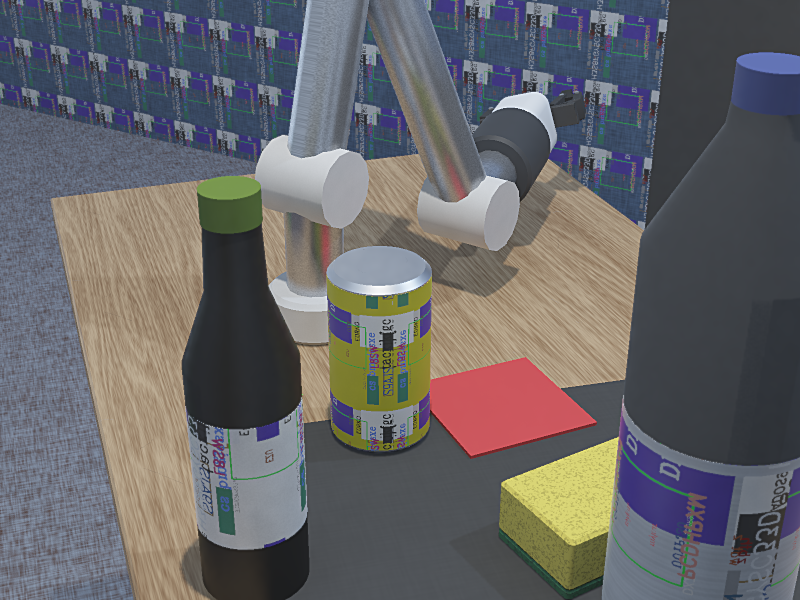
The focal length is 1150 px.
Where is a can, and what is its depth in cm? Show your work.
Position in the image: (379, 347)
Edges: (379, 246), (379, 452)
Size in the image = 452 - 246 = 206 px
Actual size: about 13.3 cm
Distance = focal length * actual size / size in the image = 1150 * 13.3 / 206 = 74.2 cm
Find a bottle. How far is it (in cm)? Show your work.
Position in the image: (244, 409)
Edges: (184, 391), (301, 385)
Size in the image = sqrt((301 - 184)^2 + (391 - 385)^2) = 117 px
Actual size: about 5.8 cm
Distance = focal length * actual size / size in the image = 1150 * 5.8 / 117 = 57.0 cm
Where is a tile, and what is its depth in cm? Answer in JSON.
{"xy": [503, 407], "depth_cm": 79.1}
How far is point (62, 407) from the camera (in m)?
2.534
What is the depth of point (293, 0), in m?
3.558
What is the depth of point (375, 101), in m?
3.548
